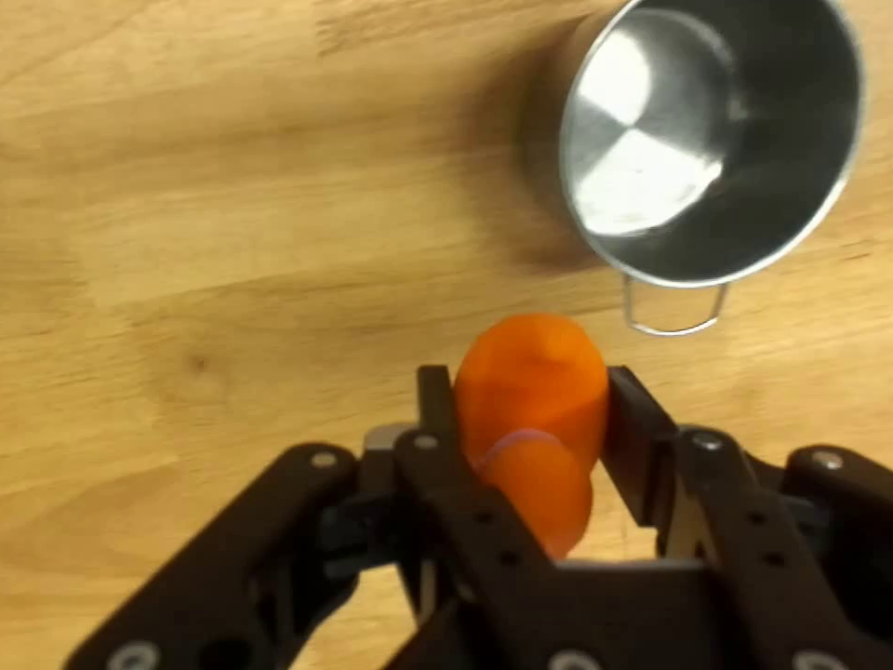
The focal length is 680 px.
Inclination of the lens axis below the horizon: 69°
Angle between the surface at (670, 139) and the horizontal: 1°
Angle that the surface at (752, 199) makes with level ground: 85°
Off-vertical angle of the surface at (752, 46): 5°
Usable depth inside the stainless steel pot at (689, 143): 2.4 inches
